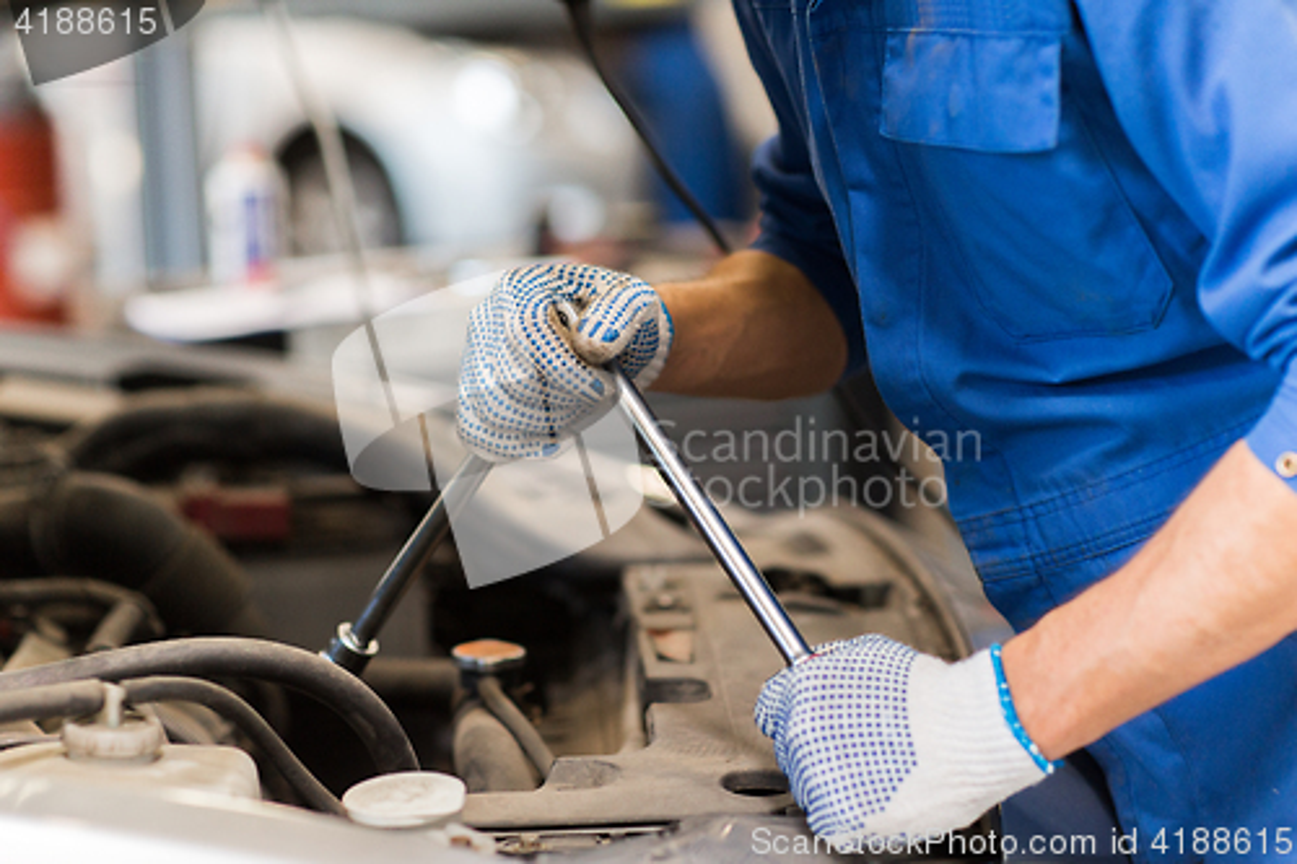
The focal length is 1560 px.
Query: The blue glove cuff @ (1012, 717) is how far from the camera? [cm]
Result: 84.5cm
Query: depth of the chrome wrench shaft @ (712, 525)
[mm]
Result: 1003mm
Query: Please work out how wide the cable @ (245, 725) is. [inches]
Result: 0.6in
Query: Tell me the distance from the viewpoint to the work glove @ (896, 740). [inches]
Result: 34.0in
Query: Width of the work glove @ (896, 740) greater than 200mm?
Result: no
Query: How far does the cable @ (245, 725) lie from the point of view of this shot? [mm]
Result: 950mm
